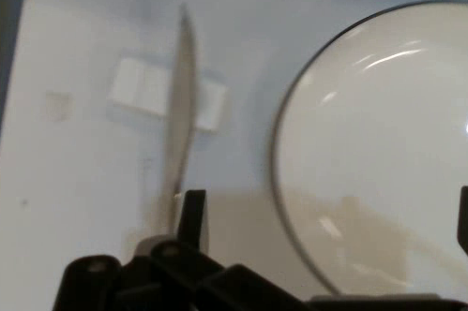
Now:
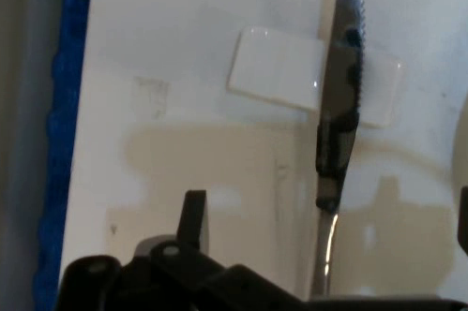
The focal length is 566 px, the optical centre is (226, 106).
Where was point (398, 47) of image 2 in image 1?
[226, 75]
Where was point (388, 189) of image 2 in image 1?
[216, 175]
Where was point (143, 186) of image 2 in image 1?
[48, 171]
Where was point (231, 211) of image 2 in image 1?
[108, 190]
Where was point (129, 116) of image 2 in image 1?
[41, 120]
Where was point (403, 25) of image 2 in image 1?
[230, 60]
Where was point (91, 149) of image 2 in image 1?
[12, 143]
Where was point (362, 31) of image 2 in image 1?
[202, 63]
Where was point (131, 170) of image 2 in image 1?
[40, 159]
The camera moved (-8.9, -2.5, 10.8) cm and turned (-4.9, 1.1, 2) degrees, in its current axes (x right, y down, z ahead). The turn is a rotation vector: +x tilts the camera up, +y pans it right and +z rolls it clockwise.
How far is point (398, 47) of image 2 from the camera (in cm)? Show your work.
In image 1: (226, 75)
Lens distortion: small
Without the rotation = (226, 75) rotated by (4.9, -1.1, -2) degrees = (213, 26)
Shift in x = 213 - 398 = -185 px
Pixels from centre = 213 - 226 = -13 px
Depth = (focal length * move right - pixels from centre * move ahead) / shift = (566 * (-8.9) - (-13) * 10.8) / (-185) = (-5037.4 - (-140.4)) / (-185) = -4897 / (-185) = 26.5 cm
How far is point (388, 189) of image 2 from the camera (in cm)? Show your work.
In image 1: (216, 175)
Lens distortion: small
Without the rotation = (216, 175) rotated by (4.9, -1.1, -2) degrees = (207, 127)
Shift in x = 207 - 388 = -181 px
Pixels from centre = 207 - 226 = -19 px
Depth = (focal length * move right - pixels from centre * move ahead) / shift = (566 * (-8.9) - (-19) * 10.8) / (-181) = (-5037.4 - (-205.2)) / (-181) = -4832.2 / (-181) = 26.7 cm
